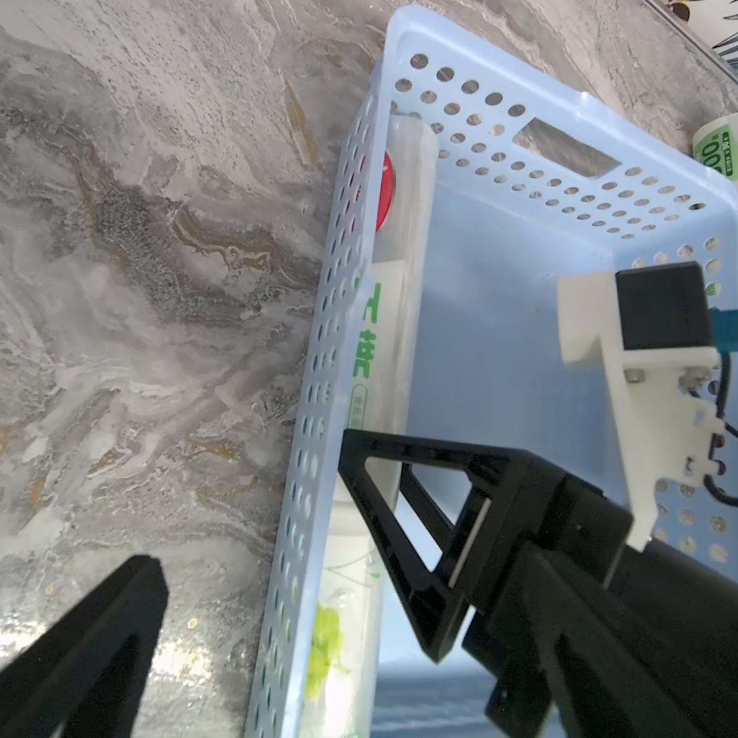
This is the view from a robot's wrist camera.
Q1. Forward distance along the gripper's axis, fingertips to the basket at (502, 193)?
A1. The basket at (502, 193) is 223 mm ahead.

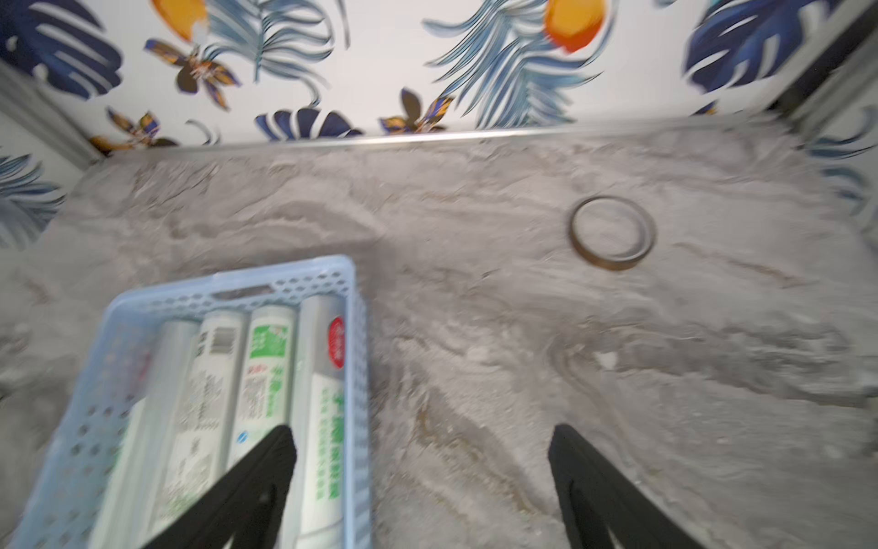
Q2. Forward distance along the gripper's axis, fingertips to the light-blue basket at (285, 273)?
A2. The light-blue basket at (285, 273) is 225 mm ahead.

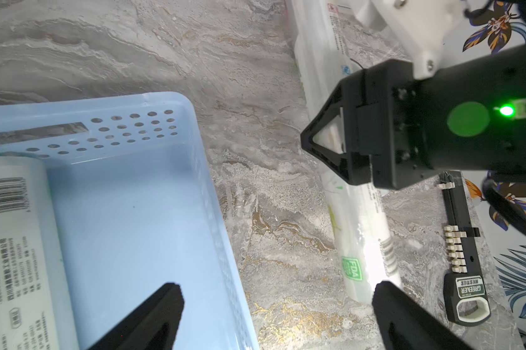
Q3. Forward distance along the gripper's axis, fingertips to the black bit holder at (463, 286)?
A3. The black bit holder at (463, 286) is 183 mm ahead.

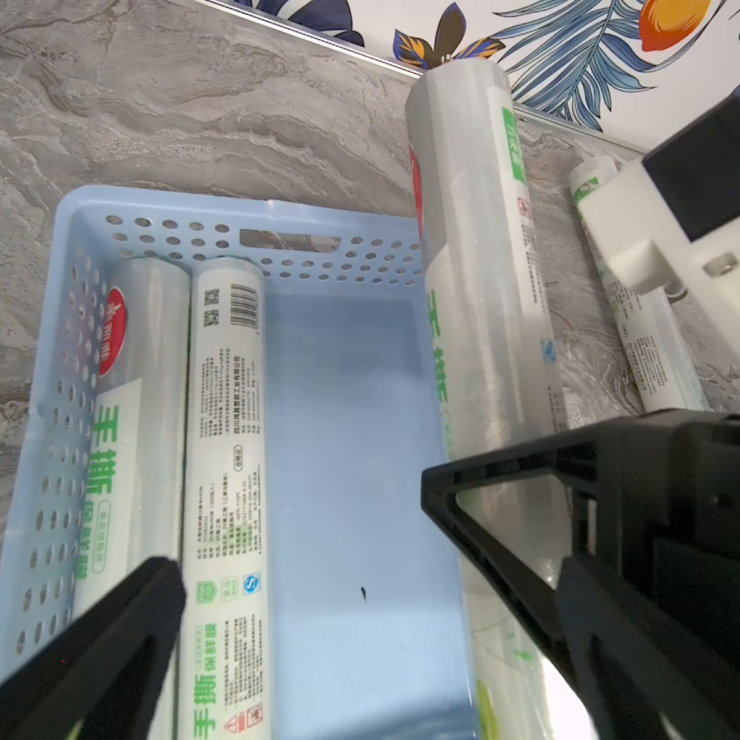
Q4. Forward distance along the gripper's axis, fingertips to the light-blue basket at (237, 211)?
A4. The light-blue basket at (237, 211) is 193 mm ahead.

